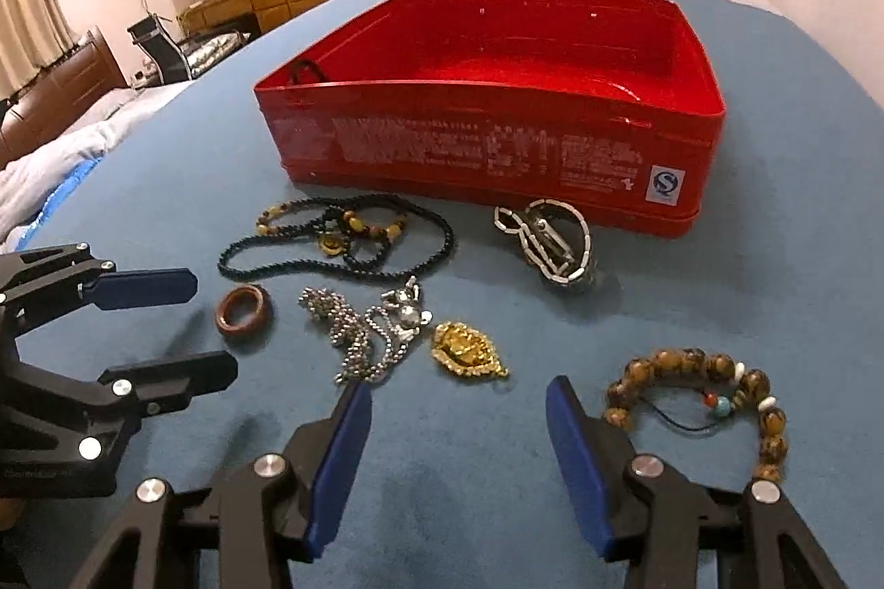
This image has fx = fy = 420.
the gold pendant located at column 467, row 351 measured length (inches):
1.3
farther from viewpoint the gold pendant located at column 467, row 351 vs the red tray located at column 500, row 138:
red tray
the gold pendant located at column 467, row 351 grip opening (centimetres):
1.9
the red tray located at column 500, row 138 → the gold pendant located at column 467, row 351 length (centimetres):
9.4
